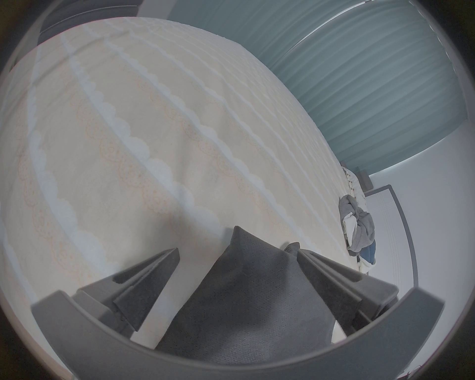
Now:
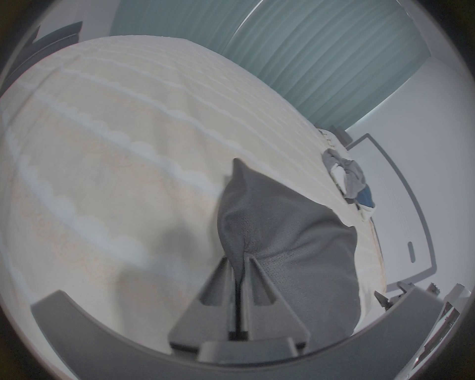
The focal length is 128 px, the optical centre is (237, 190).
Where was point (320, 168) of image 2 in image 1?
[334, 215]
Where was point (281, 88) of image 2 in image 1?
[319, 116]
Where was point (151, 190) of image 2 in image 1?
[157, 221]
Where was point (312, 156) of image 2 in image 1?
[330, 200]
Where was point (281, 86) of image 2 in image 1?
[320, 115]
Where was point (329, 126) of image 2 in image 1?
[354, 167]
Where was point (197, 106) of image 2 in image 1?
[231, 126]
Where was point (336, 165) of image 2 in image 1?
[350, 214]
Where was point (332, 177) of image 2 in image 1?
[343, 226]
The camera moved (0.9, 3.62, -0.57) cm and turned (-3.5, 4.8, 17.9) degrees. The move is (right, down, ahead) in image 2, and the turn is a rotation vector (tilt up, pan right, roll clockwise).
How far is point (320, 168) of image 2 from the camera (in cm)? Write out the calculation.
In image 1: (334, 215)
Lens distortion: too large to triangulate
Estimated depth ≈ 37.6 cm
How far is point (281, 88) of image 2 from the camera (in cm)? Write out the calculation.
In image 1: (319, 116)
Lens distortion: too large to triangulate
Estimated depth ≈ 110.5 cm
